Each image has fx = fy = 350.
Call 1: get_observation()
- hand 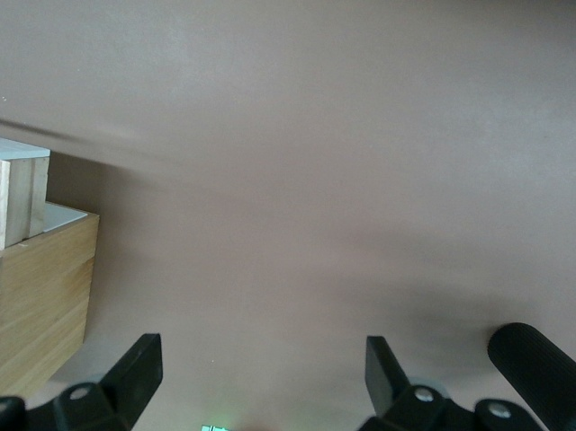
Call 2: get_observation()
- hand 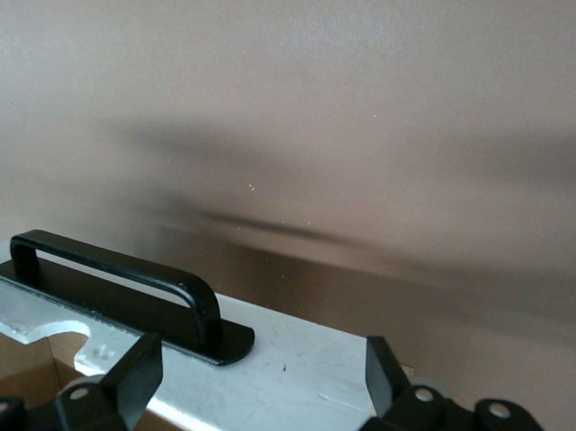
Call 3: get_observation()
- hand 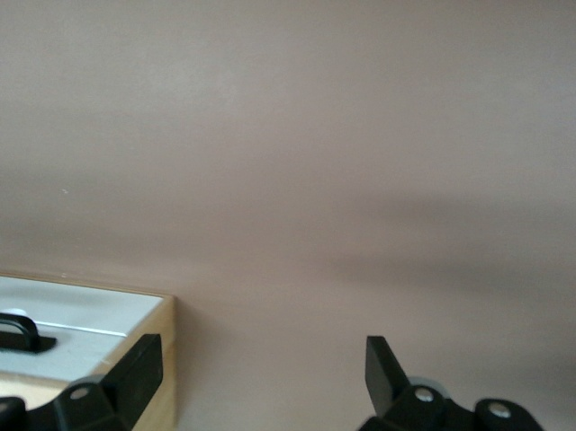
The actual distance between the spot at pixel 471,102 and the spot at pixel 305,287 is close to 12.4 inches.
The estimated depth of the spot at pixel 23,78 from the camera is 18.3 inches.
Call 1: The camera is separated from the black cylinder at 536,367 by 19.6 inches.
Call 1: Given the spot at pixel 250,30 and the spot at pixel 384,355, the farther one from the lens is the spot at pixel 250,30.
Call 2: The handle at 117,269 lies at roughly 7.8 inches from the camera.
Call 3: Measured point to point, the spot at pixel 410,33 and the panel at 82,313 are 21.0 inches apart.
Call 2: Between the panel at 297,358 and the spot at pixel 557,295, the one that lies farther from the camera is the spot at pixel 557,295.
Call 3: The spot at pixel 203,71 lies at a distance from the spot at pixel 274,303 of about 12.9 inches.
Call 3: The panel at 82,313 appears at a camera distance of 17.7 inches.
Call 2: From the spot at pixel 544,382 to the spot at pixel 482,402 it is 8.7 inches.
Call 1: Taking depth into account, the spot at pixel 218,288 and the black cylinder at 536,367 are 19.6 inches apart.
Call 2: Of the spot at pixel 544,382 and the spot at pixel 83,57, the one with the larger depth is the spot at pixel 83,57.
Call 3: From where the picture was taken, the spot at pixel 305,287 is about 19.4 inches away.
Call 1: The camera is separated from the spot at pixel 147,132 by 21.0 inches.
